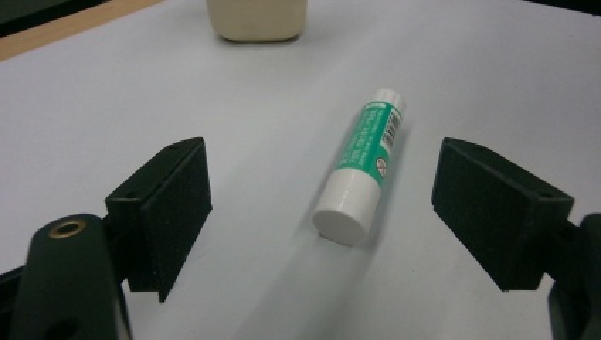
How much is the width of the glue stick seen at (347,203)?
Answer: 0.023 meters
